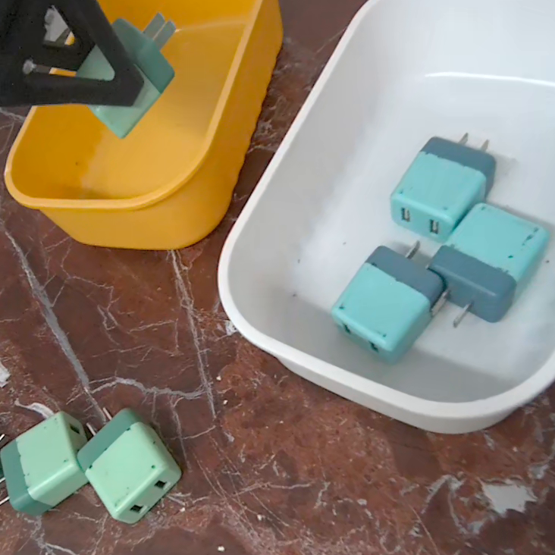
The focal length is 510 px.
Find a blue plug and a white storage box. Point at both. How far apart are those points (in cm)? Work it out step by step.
Blue plug: pixel (444, 183), depth ≈ 28.2 cm
White storage box: pixel (525, 54), depth ≈ 31.0 cm
Gap across the image ≈ 10.1 cm
Depth gap = 31.0 − 28.2 = 2.8 cm
Straight-line distance = √(gap across the image² + depth gap²) = √(10.1² + 2.8²) = 10.5 cm
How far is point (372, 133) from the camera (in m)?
0.344
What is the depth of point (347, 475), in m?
0.265
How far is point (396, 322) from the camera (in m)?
0.261
